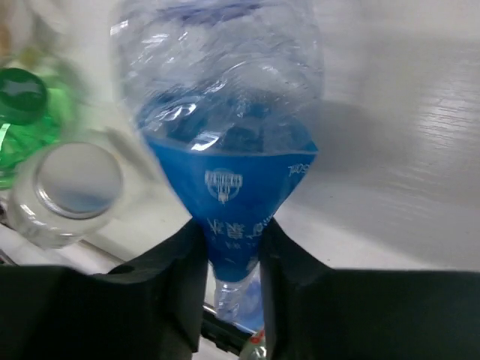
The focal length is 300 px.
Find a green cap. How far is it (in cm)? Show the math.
Position in the image: (24, 95)
Endpoints: (23, 124), (24, 70)
Size in pixels = √((24 - 23)² + (124 - 70)²) = 54 px
True size ≈ 3.3 cm
Depth = focal length × true size / size in pixels = 300 × 3.3 / 54 = 18.3 cm
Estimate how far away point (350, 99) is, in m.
0.12
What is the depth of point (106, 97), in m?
0.19
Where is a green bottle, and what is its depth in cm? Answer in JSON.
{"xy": [28, 127], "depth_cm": 20.4}
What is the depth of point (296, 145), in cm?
10.4
